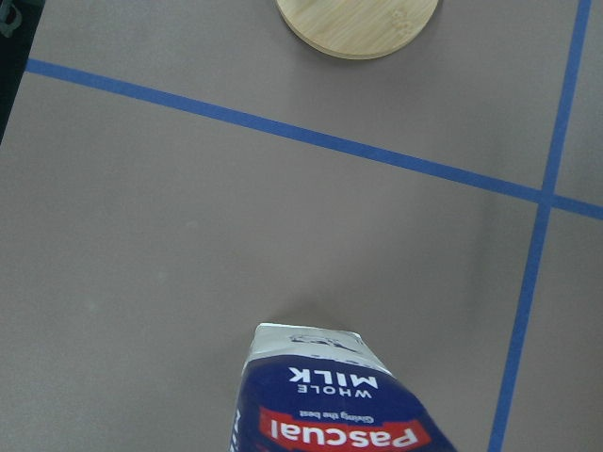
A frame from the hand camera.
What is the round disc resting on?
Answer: A grey surface with blue lines
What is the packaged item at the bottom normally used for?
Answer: It holds milk for drinking or cooking.
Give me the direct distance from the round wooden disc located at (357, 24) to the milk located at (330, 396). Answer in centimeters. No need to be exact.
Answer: About 27 centimeters, straight-line.
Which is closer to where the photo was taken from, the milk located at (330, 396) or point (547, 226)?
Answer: That would be the milk located at (330, 396).
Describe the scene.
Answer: A grey surface is crossed by blue lines. A blue, white and red Pascual whole milk package is at the bottom, appearing upside down, and part of a light wooden disc is at the top. A dark object is partly visible in the top left corner.
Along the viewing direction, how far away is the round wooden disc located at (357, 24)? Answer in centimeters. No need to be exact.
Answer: 32 centimeters from the camera.
